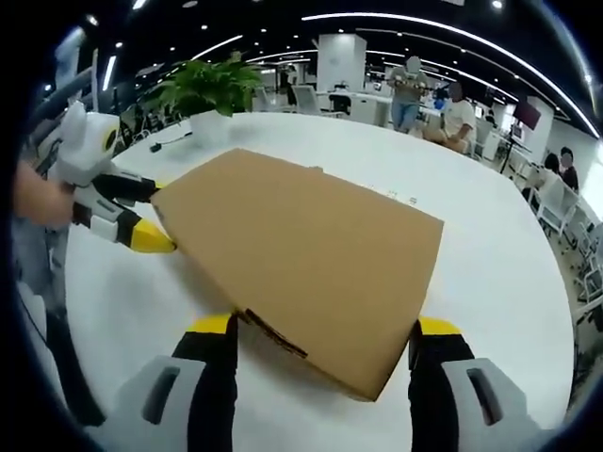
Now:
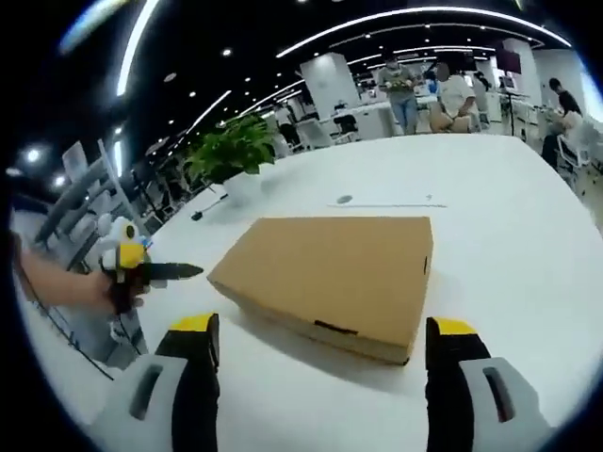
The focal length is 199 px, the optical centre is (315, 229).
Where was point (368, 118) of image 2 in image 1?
[364, 106]
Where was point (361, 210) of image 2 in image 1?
hidden
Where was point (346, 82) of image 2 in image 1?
[357, 67]
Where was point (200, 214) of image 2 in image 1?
[159, 146]
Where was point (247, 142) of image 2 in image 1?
[231, 80]
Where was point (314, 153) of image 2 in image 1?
[299, 116]
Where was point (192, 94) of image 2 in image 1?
[204, 27]
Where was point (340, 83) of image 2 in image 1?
[351, 66]
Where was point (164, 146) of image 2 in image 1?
[156, 72]
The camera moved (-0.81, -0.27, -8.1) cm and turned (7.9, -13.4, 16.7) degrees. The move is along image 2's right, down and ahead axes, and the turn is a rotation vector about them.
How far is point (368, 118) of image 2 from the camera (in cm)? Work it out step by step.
In image 1: (364, 106)
Lens distortion: too large to triangulate
Estimated depth ≈ 265.7 cm
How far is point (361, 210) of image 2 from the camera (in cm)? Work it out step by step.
In image 1: hidden, so can't triangulate
Estimated depth ≈ 44.4 cm
